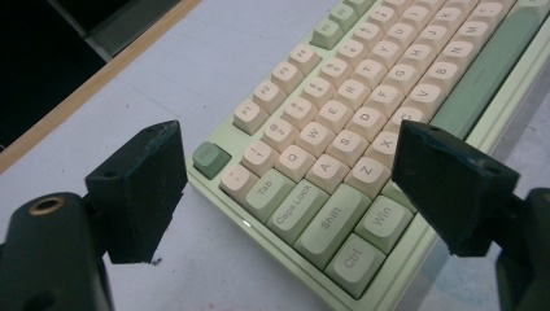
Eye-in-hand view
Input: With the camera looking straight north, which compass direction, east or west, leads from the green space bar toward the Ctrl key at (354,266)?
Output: west
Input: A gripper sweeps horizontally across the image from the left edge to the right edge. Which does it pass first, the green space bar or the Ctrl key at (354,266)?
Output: the Ctrl key
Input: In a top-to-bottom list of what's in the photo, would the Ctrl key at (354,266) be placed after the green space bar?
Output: yes
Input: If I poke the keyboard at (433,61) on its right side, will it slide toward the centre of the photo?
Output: yes
